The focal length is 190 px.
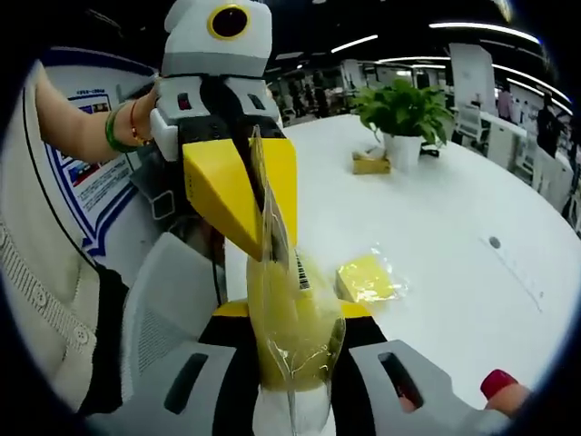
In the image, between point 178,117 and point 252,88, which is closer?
point 178,117

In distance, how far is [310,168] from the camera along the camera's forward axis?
29.45 inches

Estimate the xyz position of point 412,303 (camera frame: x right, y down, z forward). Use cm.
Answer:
(20.2, 14.9, 25.0)

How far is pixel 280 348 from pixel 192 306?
31.4cm

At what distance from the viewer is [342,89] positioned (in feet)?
13.799

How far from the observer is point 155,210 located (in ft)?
5.195

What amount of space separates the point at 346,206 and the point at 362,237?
0.124 m

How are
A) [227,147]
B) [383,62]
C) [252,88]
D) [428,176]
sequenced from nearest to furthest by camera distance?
[227,147], [252,88], [428,176], [383,62]

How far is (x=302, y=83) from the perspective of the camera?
4.309m

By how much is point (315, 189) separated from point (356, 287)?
1.275 feet

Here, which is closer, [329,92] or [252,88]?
[252,88]

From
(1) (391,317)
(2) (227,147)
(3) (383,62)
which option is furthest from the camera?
(3) (383,62)

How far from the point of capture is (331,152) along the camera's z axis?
846 mm

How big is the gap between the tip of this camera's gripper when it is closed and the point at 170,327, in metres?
0.270

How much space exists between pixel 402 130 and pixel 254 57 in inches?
22.71

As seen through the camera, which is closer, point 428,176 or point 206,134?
point 206,134

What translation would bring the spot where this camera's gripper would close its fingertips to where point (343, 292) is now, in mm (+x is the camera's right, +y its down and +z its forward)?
(73, 71, 160)

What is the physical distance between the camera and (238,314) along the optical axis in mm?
78

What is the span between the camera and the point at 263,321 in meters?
0.066

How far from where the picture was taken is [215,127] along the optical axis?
71 millimetres

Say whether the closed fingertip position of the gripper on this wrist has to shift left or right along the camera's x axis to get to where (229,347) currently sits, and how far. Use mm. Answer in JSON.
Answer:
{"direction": "left", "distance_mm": 35}

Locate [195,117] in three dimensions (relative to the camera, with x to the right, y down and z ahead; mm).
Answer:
(-44, -44, 71)

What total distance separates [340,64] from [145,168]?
5107mm

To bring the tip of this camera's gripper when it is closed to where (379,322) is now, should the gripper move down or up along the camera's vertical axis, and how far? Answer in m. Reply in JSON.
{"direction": "down", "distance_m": 0.115}

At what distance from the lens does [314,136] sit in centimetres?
114.3

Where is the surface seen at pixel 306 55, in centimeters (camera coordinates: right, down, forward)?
(38.6, -429.2, 385.2)

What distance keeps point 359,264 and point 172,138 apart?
312 mm
